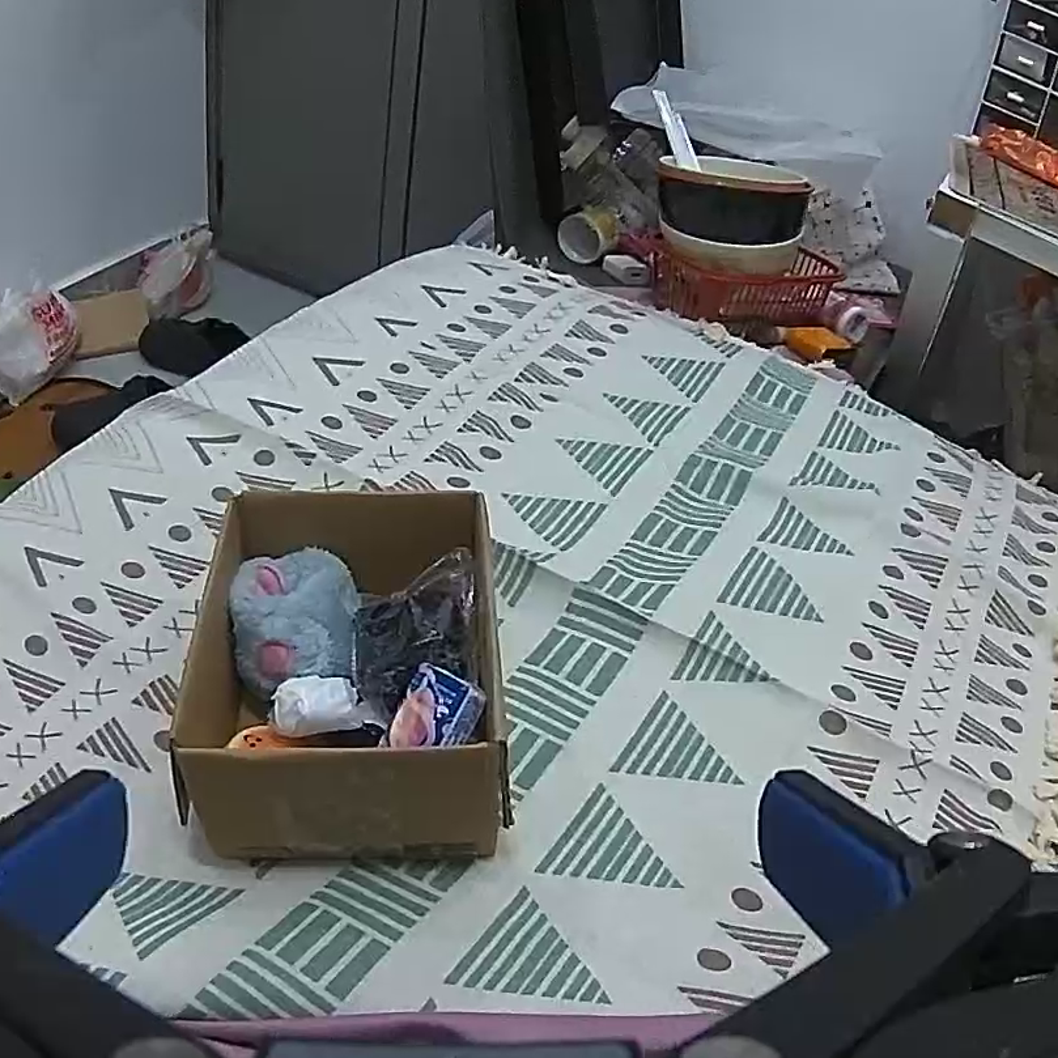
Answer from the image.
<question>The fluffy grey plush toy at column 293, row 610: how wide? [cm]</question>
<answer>~6.9 cm</answer>
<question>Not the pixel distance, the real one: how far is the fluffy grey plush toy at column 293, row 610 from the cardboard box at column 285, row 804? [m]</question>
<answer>~0.121 m</answer>
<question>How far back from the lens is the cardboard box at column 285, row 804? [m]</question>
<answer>~0.442 m</answer>
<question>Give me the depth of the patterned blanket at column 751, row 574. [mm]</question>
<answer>~653 mm</answer>
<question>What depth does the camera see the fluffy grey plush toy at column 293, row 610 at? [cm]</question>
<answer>~52.7 cm</answer>
